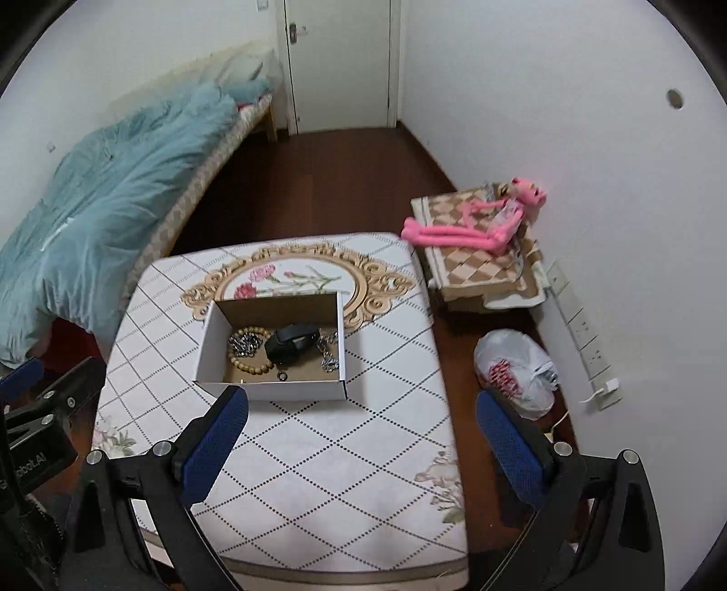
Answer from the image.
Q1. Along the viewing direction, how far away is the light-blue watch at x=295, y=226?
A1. The camera can't see the light-blue watch from here.

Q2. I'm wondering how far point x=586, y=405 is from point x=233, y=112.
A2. approximately 179.3 cm

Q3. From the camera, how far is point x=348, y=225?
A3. approximately 123.7 cm

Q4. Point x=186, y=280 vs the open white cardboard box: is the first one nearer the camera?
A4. no

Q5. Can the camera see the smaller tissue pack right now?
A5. no

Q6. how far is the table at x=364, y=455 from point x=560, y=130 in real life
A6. approximately 88.3 cm

